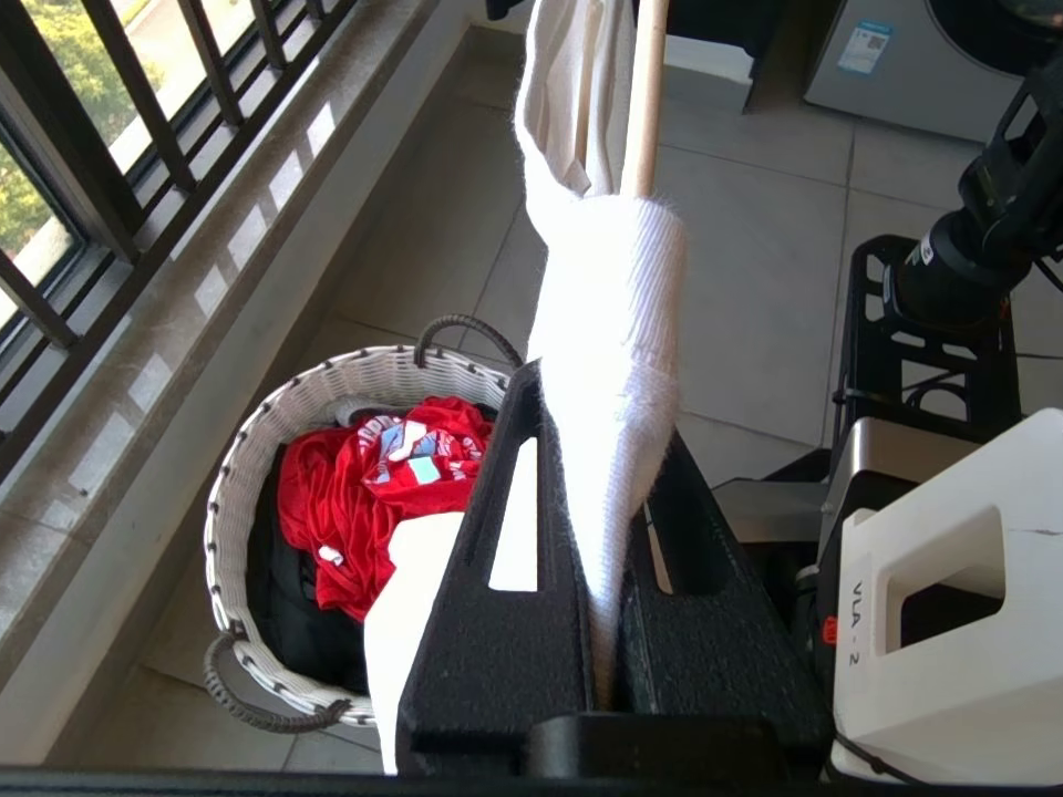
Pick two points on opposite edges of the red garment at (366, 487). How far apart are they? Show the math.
True size ≈ 21.4 cm
Edge pixels: (309, 551), (448, 397)
Size in pixels = √((448 − 309)² + (551 − 397)²) = 207 px
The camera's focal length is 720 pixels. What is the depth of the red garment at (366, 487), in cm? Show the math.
Depth = focal length × true size ÷ size in pixels = 720 × 21.4 ÷ 207 = 74.4 cm
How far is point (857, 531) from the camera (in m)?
0.547
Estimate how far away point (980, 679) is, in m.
0.358
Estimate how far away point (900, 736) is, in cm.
43.4
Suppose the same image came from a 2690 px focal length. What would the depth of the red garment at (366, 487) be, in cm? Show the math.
Depth = focal length × true size ÷ size in pixels = 2690 × 21.4 ÷ 207 = 278.1 cm
